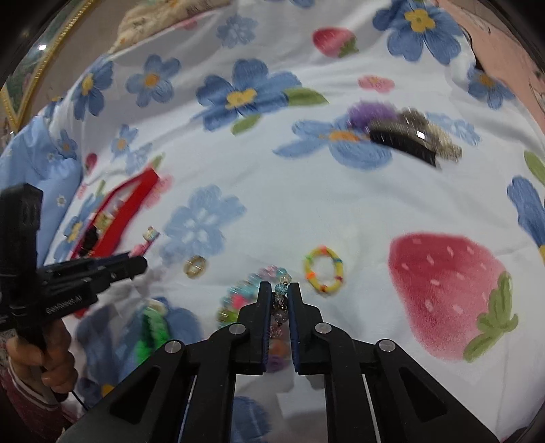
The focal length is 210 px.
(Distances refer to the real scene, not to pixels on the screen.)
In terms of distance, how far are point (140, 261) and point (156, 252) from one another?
0.172 feet

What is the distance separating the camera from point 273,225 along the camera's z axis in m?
0.187

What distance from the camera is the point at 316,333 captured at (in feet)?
0.242

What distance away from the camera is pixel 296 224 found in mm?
179

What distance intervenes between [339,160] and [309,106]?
0.203m

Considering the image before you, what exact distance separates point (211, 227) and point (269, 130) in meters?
0.189

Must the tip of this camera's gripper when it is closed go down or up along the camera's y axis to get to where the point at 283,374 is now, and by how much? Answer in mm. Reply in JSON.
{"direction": "down", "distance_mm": 48}

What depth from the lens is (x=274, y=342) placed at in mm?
120

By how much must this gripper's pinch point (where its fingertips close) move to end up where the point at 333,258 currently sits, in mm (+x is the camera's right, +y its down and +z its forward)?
(40, -19, 17)

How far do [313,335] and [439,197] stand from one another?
0.557 ft

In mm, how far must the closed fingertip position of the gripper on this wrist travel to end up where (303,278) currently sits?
25

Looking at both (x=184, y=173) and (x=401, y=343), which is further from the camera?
(x=184, y=173)

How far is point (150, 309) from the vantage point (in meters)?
0.147

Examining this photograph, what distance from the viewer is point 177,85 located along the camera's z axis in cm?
42.4

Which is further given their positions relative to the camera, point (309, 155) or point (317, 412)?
point (309, 155)

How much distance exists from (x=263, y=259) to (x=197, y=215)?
11.2cm

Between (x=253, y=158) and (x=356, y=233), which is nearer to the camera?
(x=356, y=233)

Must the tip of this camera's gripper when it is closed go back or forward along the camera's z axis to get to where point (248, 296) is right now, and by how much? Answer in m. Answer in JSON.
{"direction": "forward", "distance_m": 0.021}

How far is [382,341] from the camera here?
0.065 meters

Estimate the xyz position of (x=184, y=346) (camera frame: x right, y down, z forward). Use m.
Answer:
(-0.034, 0.041, 0.064)

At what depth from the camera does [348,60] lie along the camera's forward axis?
1.162 ft

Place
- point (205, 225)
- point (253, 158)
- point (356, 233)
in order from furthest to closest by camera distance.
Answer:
point (253, 158) → point (205, 225) → point (356, 233)

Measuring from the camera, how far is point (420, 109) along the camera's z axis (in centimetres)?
26.1

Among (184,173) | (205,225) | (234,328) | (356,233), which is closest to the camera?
(234,328)

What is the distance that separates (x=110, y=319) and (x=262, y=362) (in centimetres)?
19.0

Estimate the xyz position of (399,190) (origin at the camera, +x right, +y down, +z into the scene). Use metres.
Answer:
(0.110, -0.039, 0.163)

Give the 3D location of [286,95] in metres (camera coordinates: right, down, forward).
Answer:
(0.020, -0.276, 0.353)
